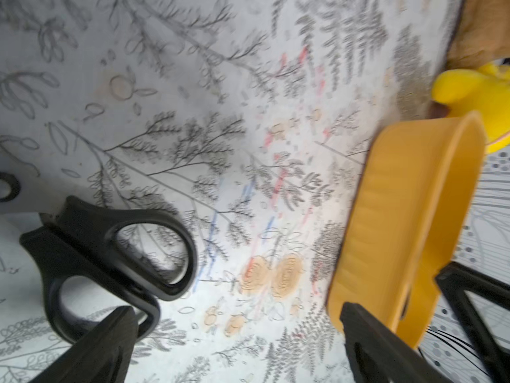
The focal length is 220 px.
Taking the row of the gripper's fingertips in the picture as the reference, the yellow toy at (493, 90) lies above it.
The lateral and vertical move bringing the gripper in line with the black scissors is 6.4 cm to the left and 2.8 cm up.
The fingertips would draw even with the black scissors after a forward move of 0.7 cm.
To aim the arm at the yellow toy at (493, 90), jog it 29.0 cm to the right and 6.6 cm up.
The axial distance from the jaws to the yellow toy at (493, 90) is 20.6 cm.
